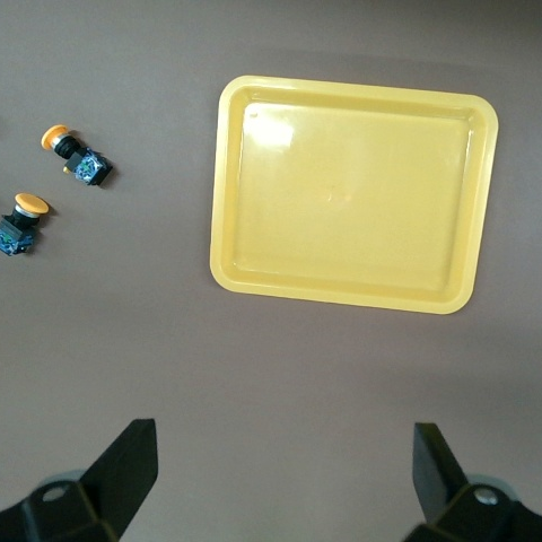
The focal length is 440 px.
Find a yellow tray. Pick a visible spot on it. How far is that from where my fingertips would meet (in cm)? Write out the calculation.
Where the fingertips would meet: at (289, 431), depth ≈ 16.4 cm
Yellow tray: at (351, 186), depth ≈ 56.0 cm
Ahead = object depth − fingertip depth = 56.0 − 16.4 = 39.6 cm
Right of the fingertips ≈ 5.4 cm
Down from the fingertips ≈ -17.0 cm
Distance = √(ahead² + right² + down²) = √(39.6² + 5.4² + (-17.0)²) = 43.4 cm
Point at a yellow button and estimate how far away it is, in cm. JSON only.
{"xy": [33, 203], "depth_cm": 56.2}
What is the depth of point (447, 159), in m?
0.548
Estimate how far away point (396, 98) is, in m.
0.520
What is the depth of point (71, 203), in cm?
58.5
